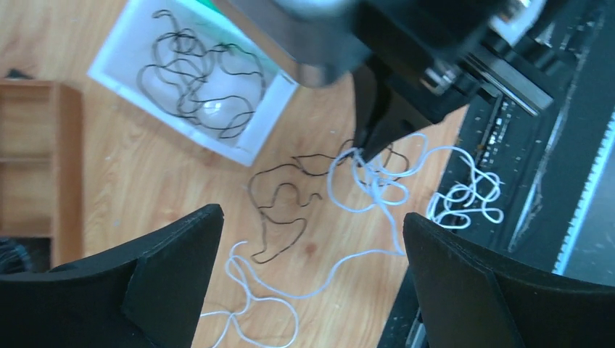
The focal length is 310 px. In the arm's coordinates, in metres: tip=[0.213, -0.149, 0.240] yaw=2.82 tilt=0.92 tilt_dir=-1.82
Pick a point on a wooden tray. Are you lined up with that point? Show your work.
Wooden tray: pixel (41, 112)
Where the gripper would land if lowered straight down: (331, 200)
Offset right in the picture ≈ -0.360 m
Offset up in the picture ≈ 0.103 m
Picture right, in the arm's axes = (cos(yaw), sin(yaw)) = (cos(2.82), sin(2.82)) = (-0.949, 0.316)
Picture up, in the arm's axes = (-sin(yaw), cos(yaw)) = (-0.316, -0.949)
Move = offset right × picture right + offset up × picture up = -0.360 × (-0.949, 0.316) + 0.103 × (-0.316, -0.949) = (0.309, -0.212) m
Target = tip + move = (0.213, -0.149) + (0.309, -0.212) = (0.522, -0.361) m
Length of the move = √(0.309² + (-0.212)²) = 0.375 m
Lined up (within 0.02 m)? 0.375 ≥ 0.02, so no
